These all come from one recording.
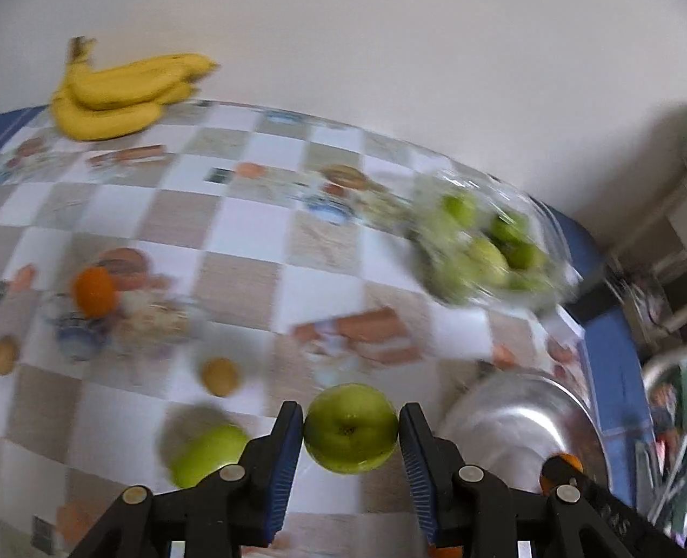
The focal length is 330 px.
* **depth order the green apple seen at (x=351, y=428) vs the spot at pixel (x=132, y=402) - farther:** The spot at pixel (x=132, y=402)
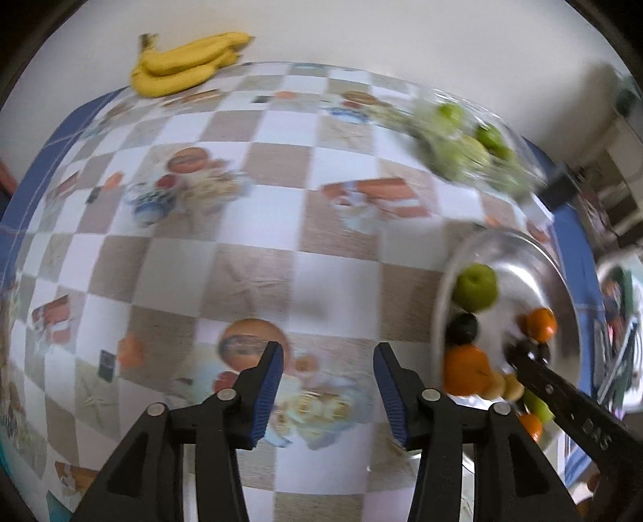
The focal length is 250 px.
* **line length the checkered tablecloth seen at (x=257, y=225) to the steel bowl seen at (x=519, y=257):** 25.9 cm
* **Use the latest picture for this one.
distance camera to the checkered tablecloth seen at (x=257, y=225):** 19.1 cm
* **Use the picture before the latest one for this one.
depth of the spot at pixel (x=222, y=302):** 23.2 cm
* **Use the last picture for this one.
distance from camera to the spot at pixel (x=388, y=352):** 10.6 cm
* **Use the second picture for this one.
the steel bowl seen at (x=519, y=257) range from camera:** 20.1 cm
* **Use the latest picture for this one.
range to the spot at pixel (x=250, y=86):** 26.1 cm
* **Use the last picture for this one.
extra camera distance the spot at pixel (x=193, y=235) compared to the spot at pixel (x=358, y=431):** 3.2 cm
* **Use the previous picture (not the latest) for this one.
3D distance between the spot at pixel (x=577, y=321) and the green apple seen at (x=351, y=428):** 32.8 cm
